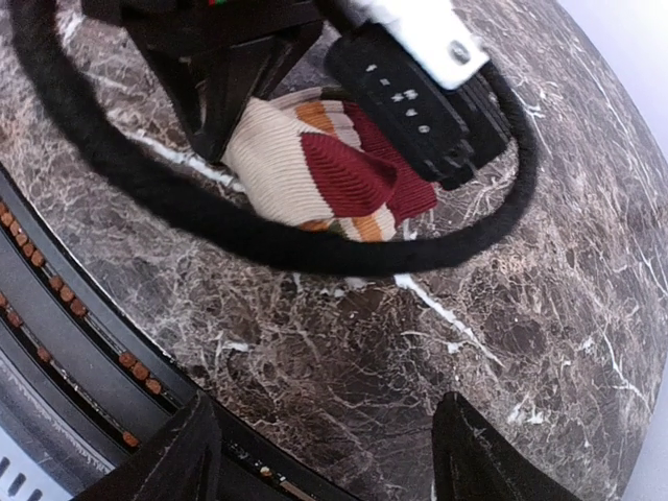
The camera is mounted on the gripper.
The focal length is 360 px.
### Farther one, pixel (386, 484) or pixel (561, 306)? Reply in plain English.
As for pixel (386, 484) and pixel (561, 306), the farther away is pixel (561, 306).

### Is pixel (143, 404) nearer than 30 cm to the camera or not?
Yes

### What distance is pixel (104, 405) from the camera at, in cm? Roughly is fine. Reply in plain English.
The camera is separated from pixel (104, 405) by 13 cm.

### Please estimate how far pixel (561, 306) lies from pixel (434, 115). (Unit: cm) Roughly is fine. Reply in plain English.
Pixel (561, 306) and pixel (434, 115) sit about 24 cm from each other.

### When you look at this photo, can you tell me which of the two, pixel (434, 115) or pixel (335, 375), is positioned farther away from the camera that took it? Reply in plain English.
In terms of distance to the camera, between pixel (434, 115) and pixel (335, 375) the larger belongs to pixel (335, 375).

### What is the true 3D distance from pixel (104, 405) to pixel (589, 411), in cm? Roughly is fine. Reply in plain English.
Going straight from pixel (104, 405) to pixel (589, 411) covers 36 cm.

